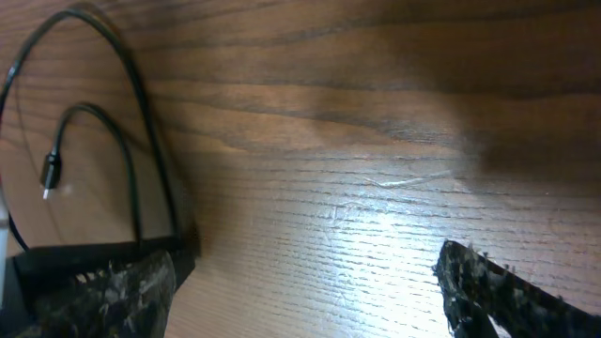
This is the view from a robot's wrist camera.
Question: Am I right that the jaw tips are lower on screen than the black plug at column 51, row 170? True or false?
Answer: true

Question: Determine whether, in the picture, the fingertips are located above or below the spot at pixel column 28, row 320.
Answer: above

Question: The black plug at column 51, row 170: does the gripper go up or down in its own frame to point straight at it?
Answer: down

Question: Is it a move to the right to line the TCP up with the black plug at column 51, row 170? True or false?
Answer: false

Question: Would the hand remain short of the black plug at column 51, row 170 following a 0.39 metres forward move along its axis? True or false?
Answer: false

